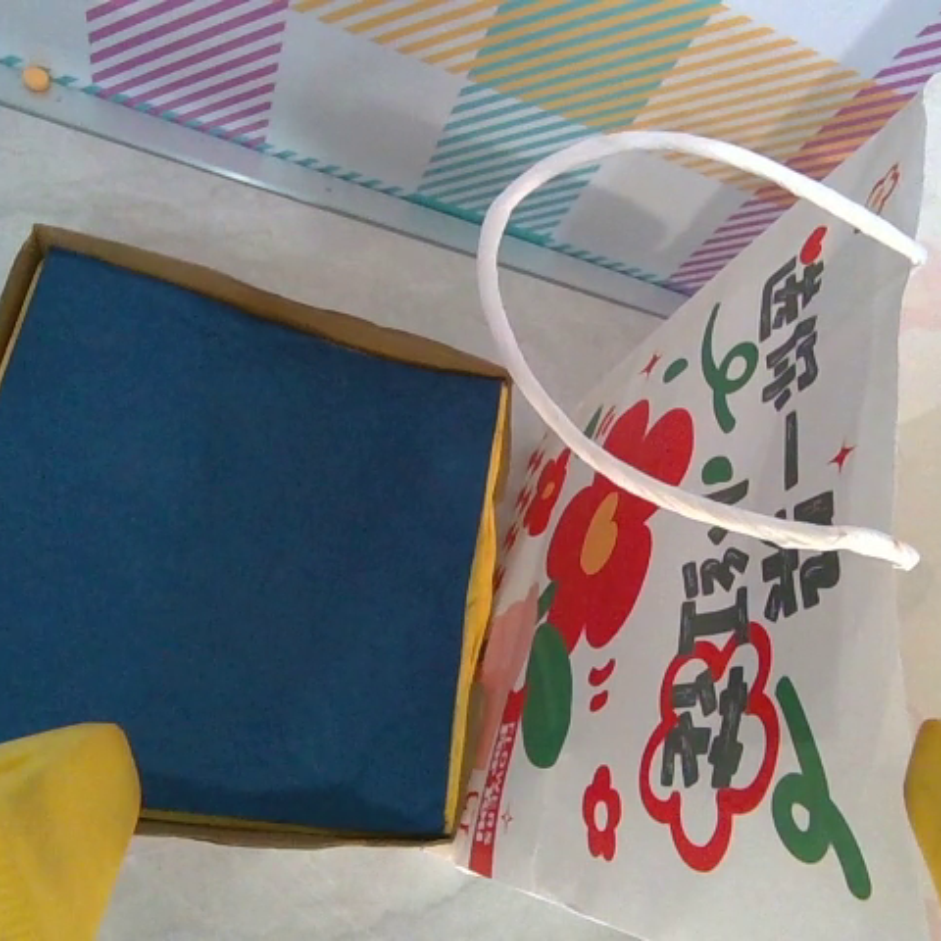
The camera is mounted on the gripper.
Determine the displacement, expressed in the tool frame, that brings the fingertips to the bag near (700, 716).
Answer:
Right 42mm, down 52mm and forward 63mm
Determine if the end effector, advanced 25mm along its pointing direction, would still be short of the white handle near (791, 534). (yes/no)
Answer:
Yes
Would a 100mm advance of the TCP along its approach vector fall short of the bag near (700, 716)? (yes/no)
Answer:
No
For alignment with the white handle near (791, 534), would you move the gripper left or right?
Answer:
Right
